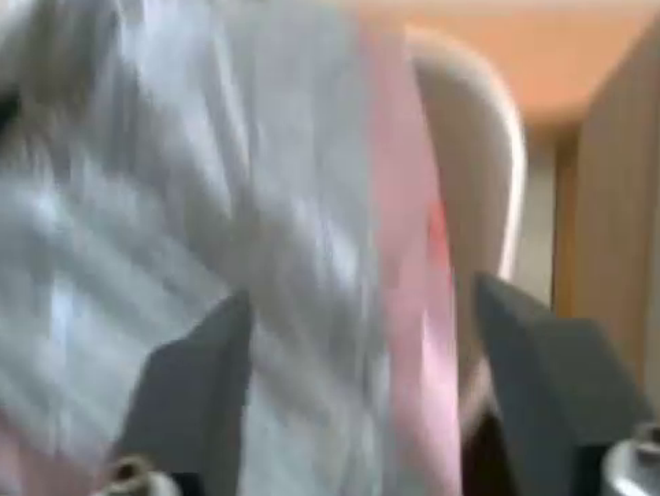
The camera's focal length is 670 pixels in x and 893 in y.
Of the point at (538, 121) and the point at (607, 274), which lies nearer to the camera? Answer: The point at (538, 121).
Which of the point at (577, 30) and the point at (596, 266) is at the front, depth-wise? Answer: The point at (596, 266).
Compute the norm of the vector from the point at (19, 14) to the point at (577, 30). Answer: 44.9cm.
camera to the point at (548, 228) distance pls Answer: 41.9cm.
how much farther is the point at (519, 25) compared to the point at (19, 14) Answer: 32.7cm.
